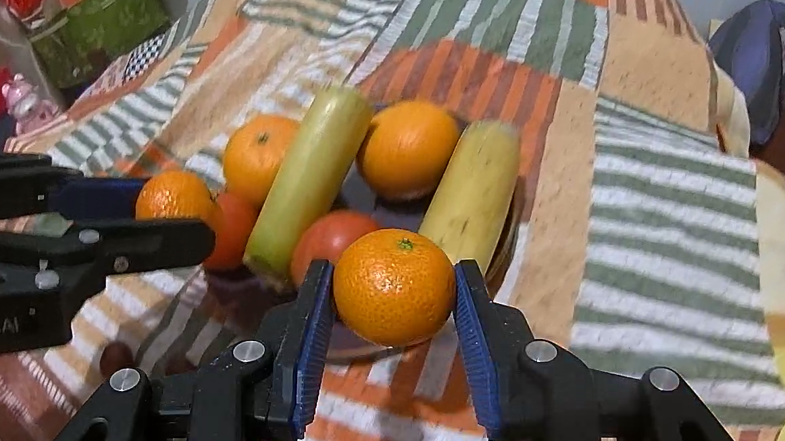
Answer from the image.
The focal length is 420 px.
I'm curious, is the small orange at column 392, row 280 narrower than 0.07 metres? Yes or no? Answer: Yes
The tomato at column 328, row 238 is the goal; which way does the small orange at column 392, row 280 move relative to the camera: farther or closer? Answer: farther
